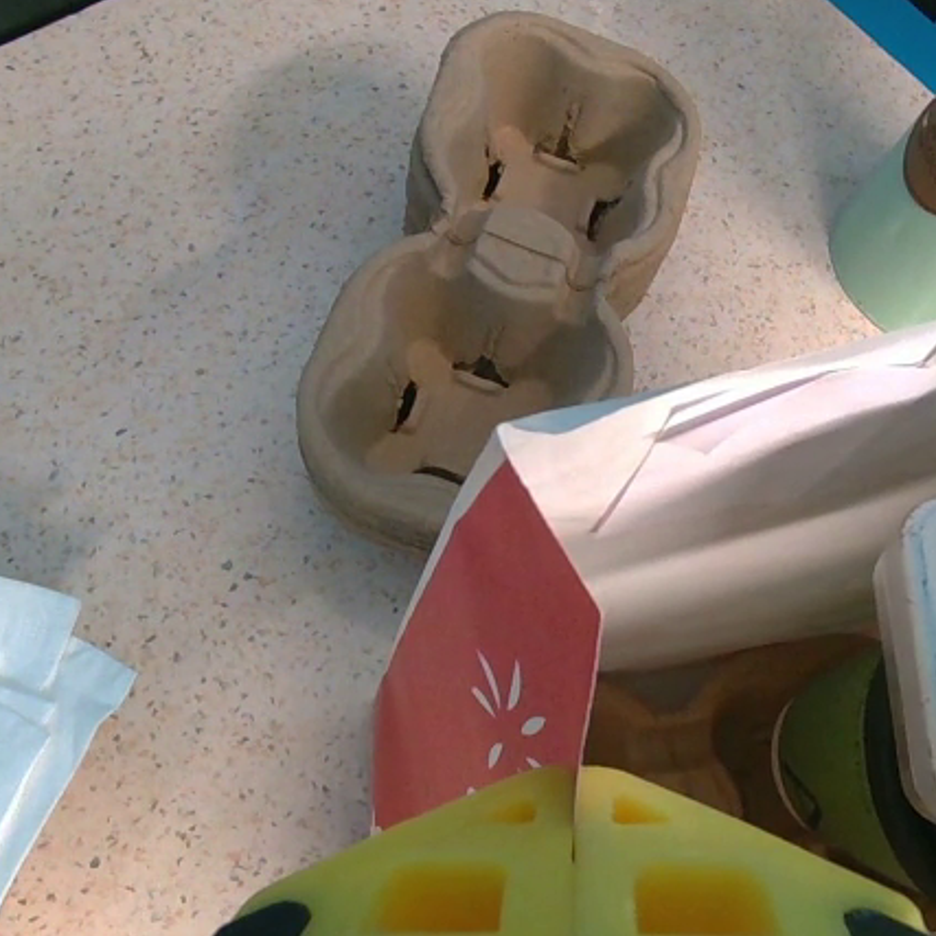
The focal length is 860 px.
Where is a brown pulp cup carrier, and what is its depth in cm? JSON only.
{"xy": [555, 150], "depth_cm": 36.4}
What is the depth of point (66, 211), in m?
0.363
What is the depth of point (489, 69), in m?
0.329
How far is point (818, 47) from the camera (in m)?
0.521
